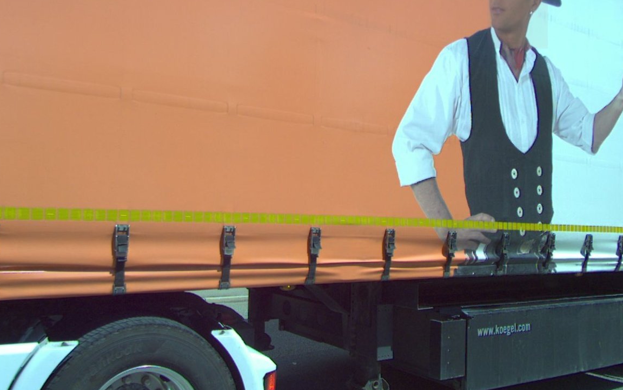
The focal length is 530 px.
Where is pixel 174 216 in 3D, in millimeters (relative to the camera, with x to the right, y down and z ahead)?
(-763, 119, 2897)

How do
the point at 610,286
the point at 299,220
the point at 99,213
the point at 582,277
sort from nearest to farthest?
the point at 99,213 < the point at 299,220 < the point at 582,277 < the point at 610,286

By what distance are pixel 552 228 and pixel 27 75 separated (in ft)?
12.8

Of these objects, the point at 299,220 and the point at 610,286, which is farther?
the point at 610,286

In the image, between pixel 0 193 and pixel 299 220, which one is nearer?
pixel 0 193

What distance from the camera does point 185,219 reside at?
96.4 inches

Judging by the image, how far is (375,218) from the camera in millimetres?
3282

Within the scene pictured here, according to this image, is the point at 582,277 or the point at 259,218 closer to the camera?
the point at 259,218

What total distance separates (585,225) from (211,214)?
137 inches

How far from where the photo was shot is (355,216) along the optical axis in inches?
129

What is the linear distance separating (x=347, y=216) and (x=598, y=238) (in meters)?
2.72

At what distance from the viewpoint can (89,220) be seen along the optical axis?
7.18 feet

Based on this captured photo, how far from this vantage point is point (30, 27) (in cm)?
212

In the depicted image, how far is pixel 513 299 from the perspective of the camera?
16.1 ft

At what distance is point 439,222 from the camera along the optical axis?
3654 millimetres

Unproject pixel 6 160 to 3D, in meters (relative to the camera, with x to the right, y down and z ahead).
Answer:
(-1.24, -0.13, 2.05)

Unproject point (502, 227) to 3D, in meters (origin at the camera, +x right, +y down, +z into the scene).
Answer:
(1.38, 0.23, 4.08)

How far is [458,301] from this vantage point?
4.45 metres

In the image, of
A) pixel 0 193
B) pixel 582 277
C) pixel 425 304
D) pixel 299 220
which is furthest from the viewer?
pixel 582 277

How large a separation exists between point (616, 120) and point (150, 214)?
14.3 ft

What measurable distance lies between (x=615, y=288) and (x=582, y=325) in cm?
188

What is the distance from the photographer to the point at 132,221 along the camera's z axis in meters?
2.29

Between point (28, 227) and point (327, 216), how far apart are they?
5.38 ft
